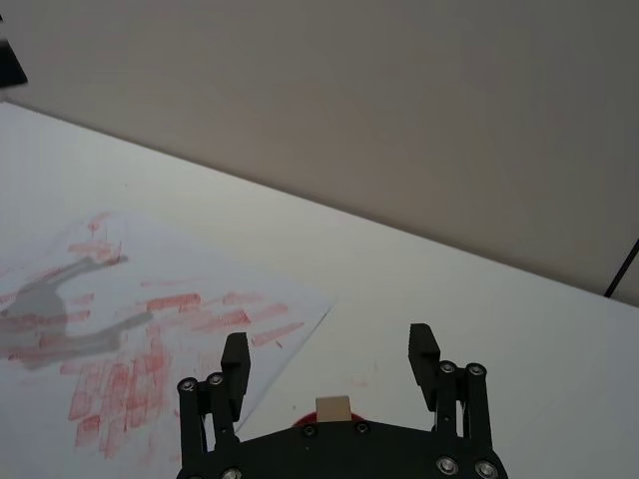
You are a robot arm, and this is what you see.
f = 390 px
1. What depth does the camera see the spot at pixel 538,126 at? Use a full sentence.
The range from the camera to the spot at pixel 538,126 is 32.7 centimeters.
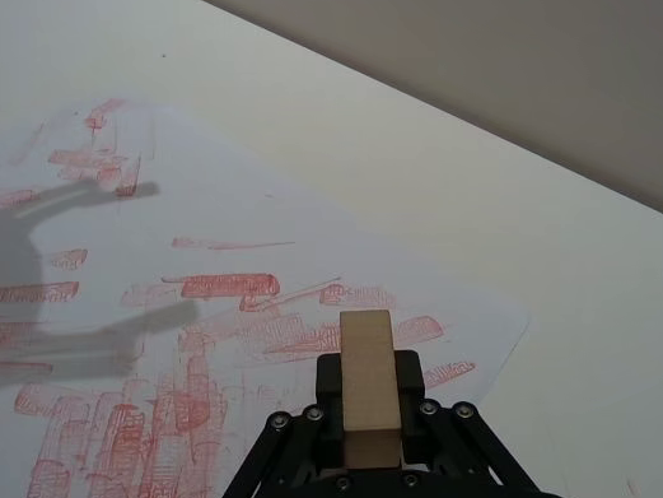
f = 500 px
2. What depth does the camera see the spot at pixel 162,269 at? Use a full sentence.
The range from the camera to the spot at pixel 162,269 is 23.2 centimeters.
